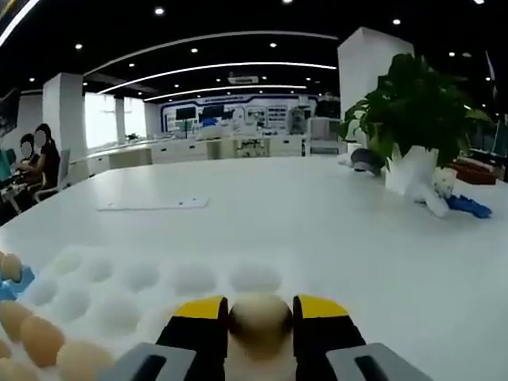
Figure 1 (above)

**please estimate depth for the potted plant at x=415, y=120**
31.6 centimetres

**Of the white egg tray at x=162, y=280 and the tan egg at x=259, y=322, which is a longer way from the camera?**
the white egg tray

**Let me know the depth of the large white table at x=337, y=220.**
33.9 centimetres

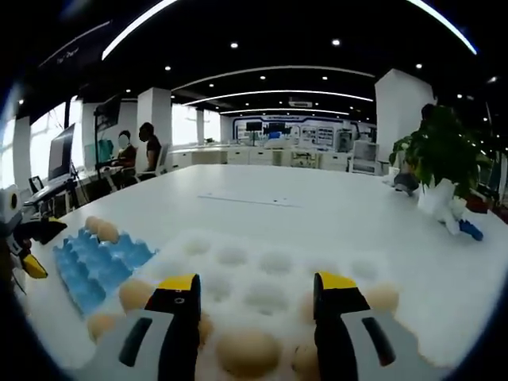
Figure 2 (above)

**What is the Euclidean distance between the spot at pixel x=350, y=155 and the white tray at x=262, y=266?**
277.3 centimetres

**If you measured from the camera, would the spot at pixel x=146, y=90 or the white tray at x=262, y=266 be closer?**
the white tray at x=262, y=266

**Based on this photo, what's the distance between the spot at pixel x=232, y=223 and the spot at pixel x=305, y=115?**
689.8 centimetres

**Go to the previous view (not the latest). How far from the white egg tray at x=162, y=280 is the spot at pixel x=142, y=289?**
2.1 centimetres

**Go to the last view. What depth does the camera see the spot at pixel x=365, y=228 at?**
29.7 centimetres

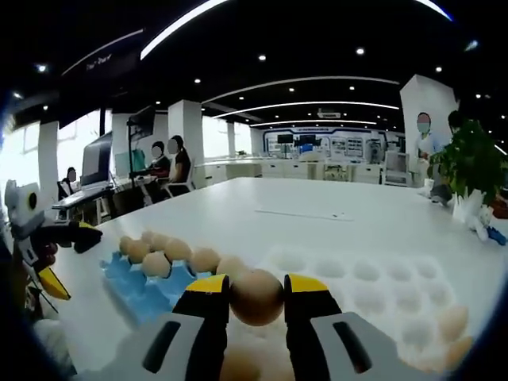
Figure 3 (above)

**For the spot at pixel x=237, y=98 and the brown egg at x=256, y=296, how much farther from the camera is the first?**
461.8 centimetres

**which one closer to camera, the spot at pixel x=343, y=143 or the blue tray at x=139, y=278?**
the blue tray at x=139, y=278

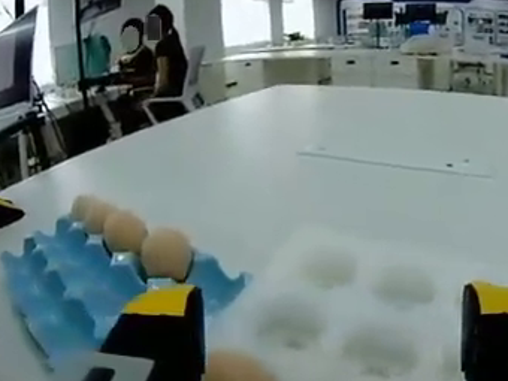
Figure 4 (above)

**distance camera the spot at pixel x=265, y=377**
13.4 centimetres

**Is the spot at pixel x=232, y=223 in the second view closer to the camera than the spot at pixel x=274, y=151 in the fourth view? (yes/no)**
yes

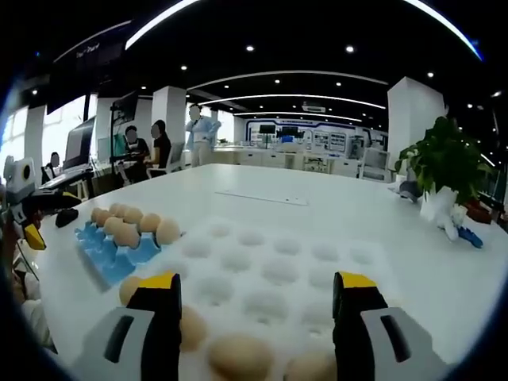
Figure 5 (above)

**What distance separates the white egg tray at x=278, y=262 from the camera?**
18.9 centimetres

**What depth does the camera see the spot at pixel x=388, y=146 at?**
282.1 centimetres

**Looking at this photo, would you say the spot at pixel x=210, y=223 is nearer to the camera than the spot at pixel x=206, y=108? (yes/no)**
yes

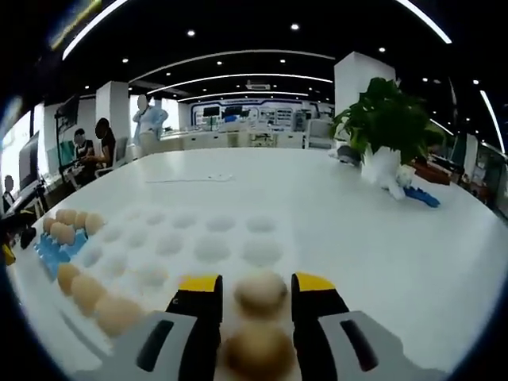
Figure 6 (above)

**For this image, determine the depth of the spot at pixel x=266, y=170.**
55.1 centimetres

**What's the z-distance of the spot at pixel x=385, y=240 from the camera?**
21.1 centimetres

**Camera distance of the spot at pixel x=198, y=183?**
44.8 centimetres

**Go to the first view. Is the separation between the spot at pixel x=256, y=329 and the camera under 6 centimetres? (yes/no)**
no

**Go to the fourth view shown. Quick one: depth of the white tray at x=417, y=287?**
17.2 centimetres

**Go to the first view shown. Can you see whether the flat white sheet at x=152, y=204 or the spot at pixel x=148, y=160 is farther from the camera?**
the spot at pixel x=148, y=160

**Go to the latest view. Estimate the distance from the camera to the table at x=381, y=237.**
21.9 centimetres

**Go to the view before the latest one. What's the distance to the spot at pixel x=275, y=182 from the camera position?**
72.7 centimetres

